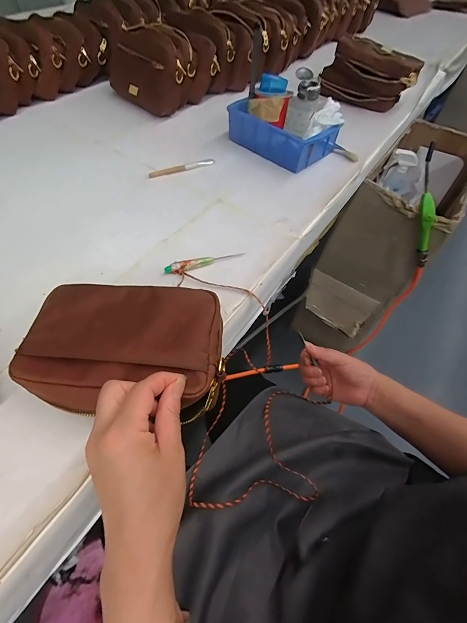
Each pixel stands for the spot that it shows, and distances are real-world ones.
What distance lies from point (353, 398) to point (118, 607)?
36.5 centimetres

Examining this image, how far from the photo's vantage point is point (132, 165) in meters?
0.567

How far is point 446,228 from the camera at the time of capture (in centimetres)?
64.9

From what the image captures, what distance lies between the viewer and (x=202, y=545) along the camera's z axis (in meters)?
0.375

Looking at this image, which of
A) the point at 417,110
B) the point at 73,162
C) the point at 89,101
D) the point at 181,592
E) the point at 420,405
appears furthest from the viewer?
the point at 417,110

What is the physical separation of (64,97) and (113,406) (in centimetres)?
83.3

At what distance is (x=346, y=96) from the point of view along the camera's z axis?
2.520 feet

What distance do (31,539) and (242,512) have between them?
23.6 centimetres

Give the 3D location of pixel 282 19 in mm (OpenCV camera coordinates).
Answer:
(129, -772, 796)

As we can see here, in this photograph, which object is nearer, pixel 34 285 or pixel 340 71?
pixel 34 285

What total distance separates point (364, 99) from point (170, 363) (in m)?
0.848

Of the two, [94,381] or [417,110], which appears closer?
[94,381]

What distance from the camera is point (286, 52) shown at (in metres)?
0.832

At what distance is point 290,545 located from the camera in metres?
0.386

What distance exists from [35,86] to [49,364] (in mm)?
744

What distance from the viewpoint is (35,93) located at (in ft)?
2.255

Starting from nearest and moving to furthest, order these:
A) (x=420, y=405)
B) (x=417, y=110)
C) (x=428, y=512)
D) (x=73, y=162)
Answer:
(x=428, y=512)
(x=420, y=405)
(x=73, y=162)
(x=417, y=110)

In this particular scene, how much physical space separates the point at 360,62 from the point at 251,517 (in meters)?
0.957

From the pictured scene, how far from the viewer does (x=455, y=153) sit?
897 mm

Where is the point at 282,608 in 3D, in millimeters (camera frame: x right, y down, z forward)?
(54, 330, 335)

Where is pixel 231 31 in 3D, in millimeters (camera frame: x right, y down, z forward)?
(-6, -668, 718)

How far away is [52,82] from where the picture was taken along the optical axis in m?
0.704

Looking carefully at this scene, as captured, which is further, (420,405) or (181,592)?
(420,405)
